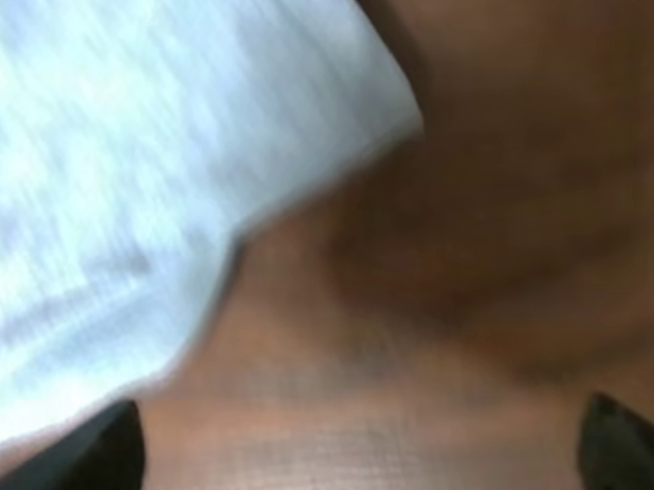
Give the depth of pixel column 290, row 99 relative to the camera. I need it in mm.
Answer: 154 millimetres.
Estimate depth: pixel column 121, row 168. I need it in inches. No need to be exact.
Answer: 7 inches.
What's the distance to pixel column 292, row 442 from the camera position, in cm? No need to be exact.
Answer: 16 centimetres.
